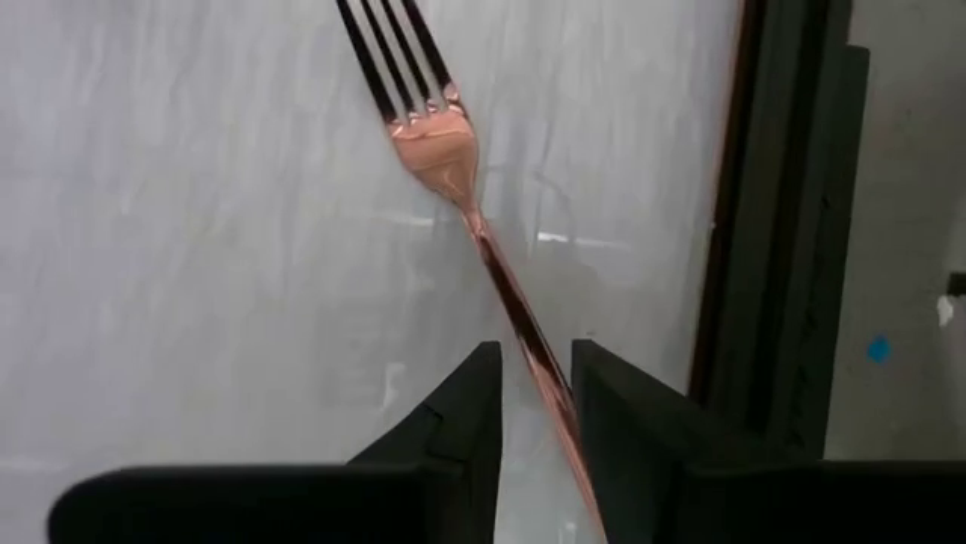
Is the slim copper utensil near <430, 133> positioned to the left or right of the gripper in this frame?
=> Left.
To aim straight at the slim copper utensil near <430, 133>, how far up or down in the end effector's frame should the gripper travel?
=> 4.5 cm up.
Ignoring left-right and up-down, how far ahead of the fingers along the gripper's pointing direction is the slim copper utensil near <430, 133>?
=> 4.1 cm.
